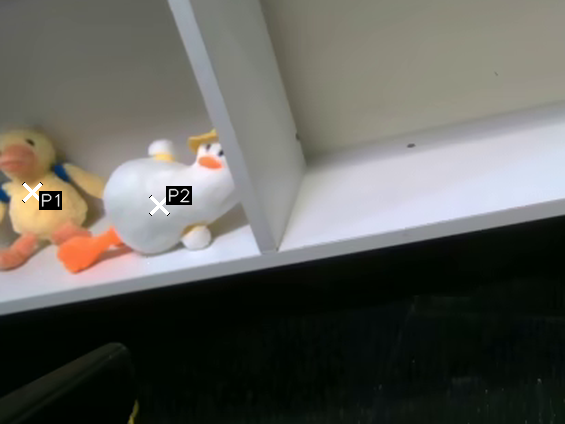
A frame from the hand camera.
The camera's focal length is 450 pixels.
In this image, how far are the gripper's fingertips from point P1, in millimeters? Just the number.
440
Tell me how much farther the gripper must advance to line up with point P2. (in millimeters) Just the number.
224
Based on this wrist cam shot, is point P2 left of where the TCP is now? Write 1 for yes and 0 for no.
1
